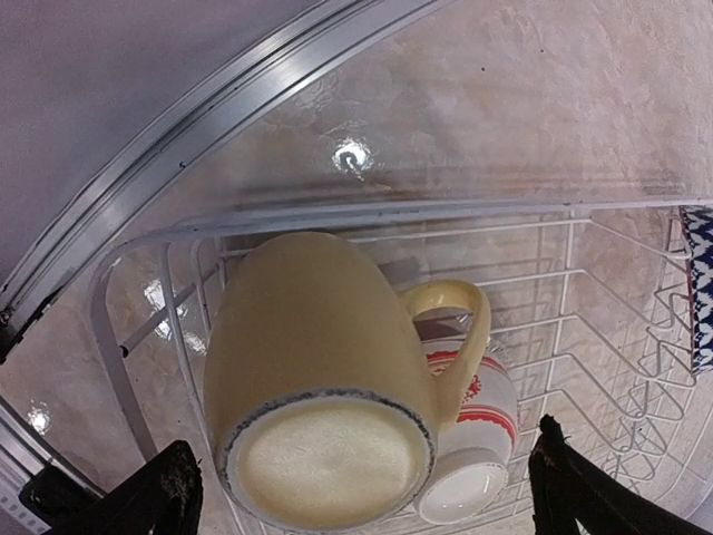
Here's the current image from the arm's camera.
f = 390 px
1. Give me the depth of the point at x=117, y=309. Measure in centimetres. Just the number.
19.2
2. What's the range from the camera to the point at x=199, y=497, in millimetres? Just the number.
93
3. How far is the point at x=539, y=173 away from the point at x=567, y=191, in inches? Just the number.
1.1
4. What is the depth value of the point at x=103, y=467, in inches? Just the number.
8.6
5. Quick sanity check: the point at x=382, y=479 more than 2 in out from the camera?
yes
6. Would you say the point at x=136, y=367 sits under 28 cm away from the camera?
yes
